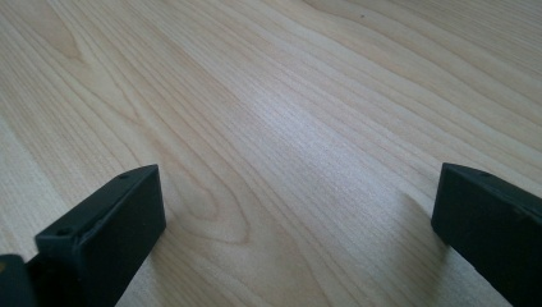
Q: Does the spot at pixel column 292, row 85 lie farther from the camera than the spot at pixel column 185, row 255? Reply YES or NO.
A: YES
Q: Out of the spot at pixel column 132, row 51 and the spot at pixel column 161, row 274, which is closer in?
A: the spot at pixel column 161, row 274
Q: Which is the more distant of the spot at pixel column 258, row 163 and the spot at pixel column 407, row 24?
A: the spot at pixel column 407, row 24
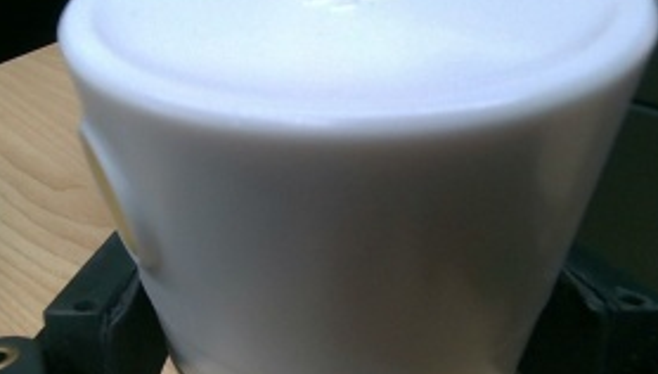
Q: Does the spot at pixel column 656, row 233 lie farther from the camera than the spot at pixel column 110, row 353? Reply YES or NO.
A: YES
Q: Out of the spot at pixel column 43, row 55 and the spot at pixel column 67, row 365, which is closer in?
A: the spot at pixel column 67, row 365
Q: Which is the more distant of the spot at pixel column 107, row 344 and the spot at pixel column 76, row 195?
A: the spot at pixel column 76, row 195
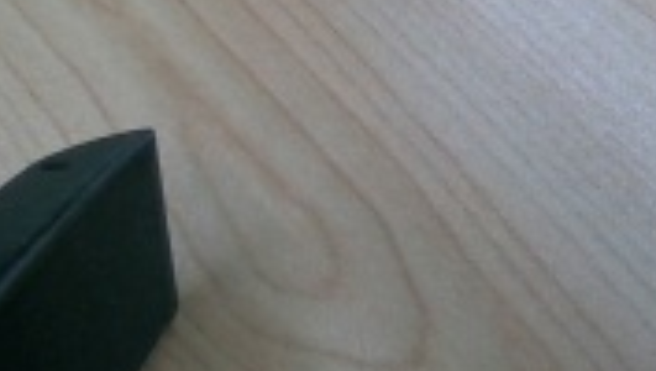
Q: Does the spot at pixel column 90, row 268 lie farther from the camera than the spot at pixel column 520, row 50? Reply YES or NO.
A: NO
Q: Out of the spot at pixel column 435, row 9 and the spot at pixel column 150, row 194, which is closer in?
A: the spot at pixel column 150, row 194
